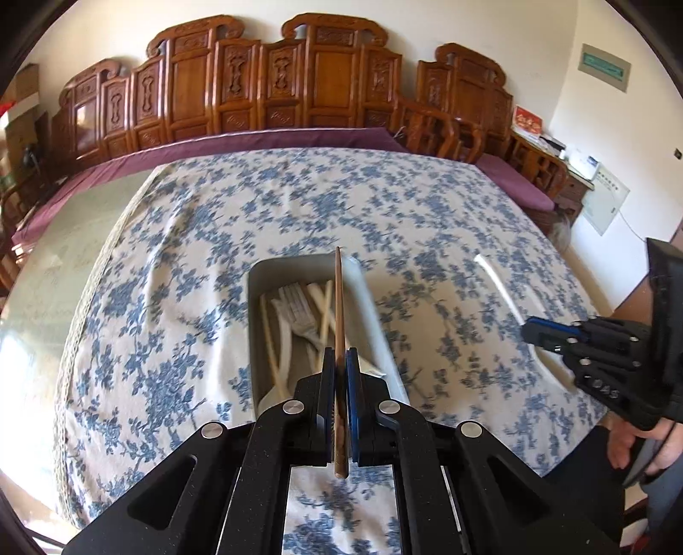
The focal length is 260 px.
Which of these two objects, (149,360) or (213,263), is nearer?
(149,360)

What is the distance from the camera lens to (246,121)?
101.4 cm

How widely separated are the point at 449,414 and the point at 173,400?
0.291 metres

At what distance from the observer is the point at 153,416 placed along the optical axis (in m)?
0.196

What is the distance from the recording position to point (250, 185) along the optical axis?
18.70 inches

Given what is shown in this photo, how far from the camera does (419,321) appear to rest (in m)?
0.314

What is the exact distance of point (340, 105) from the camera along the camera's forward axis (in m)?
1.050

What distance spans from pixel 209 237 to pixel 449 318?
14.45 inches

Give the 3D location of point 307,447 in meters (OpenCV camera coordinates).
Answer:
(-0.010, 0.046, 0.067)

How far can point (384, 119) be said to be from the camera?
1.132 metres

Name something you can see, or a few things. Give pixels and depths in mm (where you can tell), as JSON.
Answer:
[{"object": "spoon", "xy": [497, 277], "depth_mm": 385}, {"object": "brown wooden chopstick", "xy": [339, 299]}]

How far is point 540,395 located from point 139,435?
479mm

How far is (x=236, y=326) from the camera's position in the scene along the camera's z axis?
0.911ft

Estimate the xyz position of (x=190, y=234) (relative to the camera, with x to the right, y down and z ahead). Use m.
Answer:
(-0.243, -0.090, 0.366)

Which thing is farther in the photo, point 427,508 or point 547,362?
point 547,362

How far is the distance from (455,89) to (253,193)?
137.1 cm

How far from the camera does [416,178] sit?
57.8 cm

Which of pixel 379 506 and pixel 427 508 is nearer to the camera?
pixel 427 508
